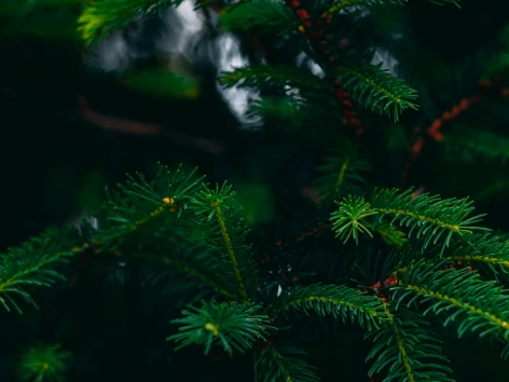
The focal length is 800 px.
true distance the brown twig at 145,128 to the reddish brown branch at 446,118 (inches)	9.6
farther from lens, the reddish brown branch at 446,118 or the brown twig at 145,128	brown twig
